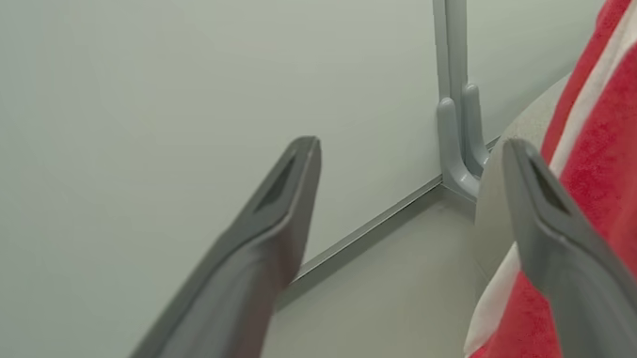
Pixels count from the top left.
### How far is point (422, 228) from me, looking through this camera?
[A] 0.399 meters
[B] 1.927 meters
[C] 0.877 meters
[C] 0.877 meters

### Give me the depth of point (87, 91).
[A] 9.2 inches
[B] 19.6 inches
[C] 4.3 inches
[B] 19.6 inches

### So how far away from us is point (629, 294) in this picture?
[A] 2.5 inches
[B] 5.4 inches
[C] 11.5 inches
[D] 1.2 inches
[A] 2.5 inches

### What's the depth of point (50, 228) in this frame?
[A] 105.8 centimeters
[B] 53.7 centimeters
[B] 53.7 centimeters

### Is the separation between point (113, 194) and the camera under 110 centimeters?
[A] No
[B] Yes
[B] Yes

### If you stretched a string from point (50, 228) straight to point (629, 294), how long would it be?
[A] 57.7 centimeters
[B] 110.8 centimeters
[A] 57.7 centimeters

